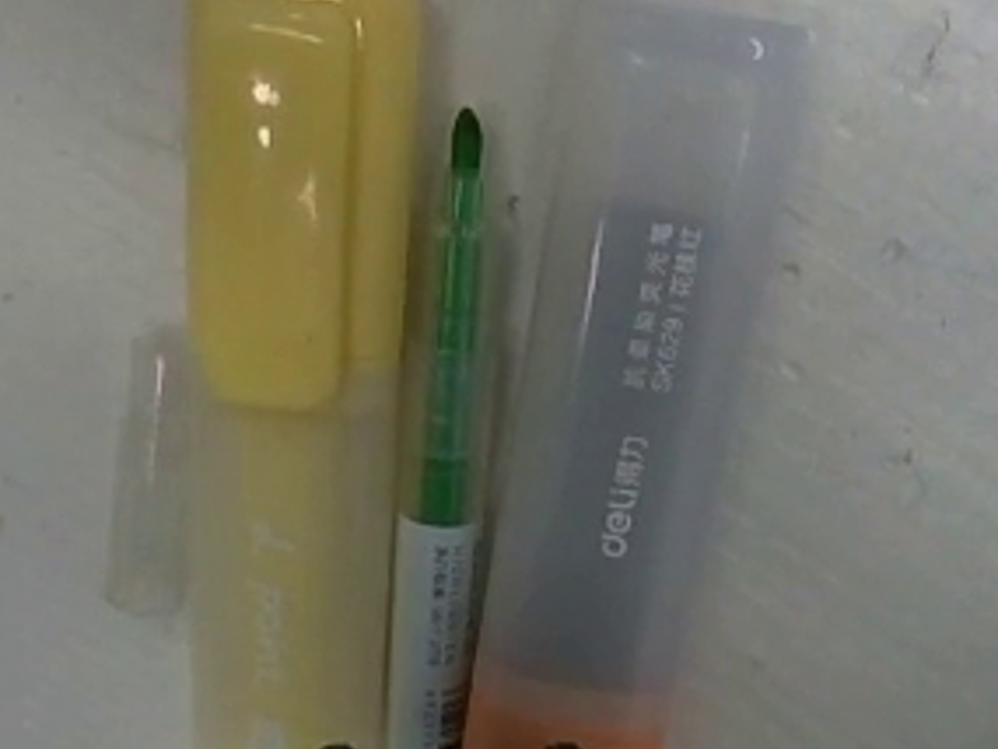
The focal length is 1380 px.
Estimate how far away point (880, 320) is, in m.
0.151
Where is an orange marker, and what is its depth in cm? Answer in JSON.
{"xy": [684, 103], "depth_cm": 13.5}
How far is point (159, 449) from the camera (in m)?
0.167
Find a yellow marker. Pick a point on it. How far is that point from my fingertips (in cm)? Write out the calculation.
Where the fingertips would meet: pixel (452, 747), depth ≈ 14.9 cm
Yellow marker: pixel (302, 33), depth ≈ 13.3 cm
Ahead = object depth − fingertip depth = 13.3 − 14.9 = -1.6 cm
Right of the fingertips ≈ -1.4 cm
Down from the fingertips ≈ -7.1 cm
Straight-line distance = √(ahead² + right² + down²) = √((-1.6)² + (-1.4)² + (-7.1)²) = 7.4 cm
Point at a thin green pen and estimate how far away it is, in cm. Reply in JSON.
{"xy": [432, 579], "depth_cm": 16.0}
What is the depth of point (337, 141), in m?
0.136
